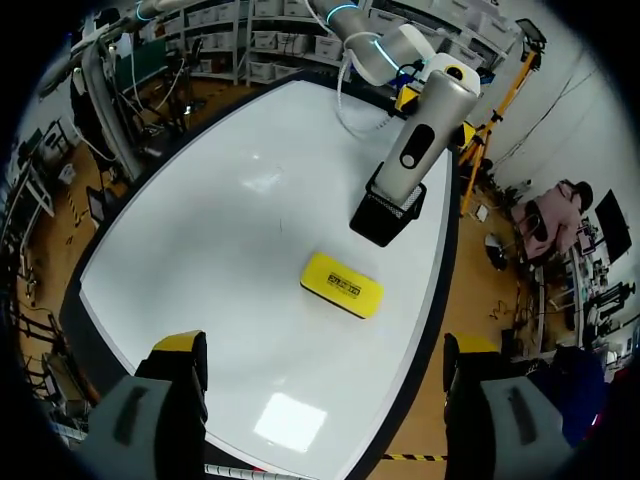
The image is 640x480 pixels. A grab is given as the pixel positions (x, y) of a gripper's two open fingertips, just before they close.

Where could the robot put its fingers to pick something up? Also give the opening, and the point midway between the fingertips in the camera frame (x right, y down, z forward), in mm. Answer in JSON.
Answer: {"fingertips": [[321, 308], [354, 268]], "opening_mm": 77, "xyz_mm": [19, 60, 290]}

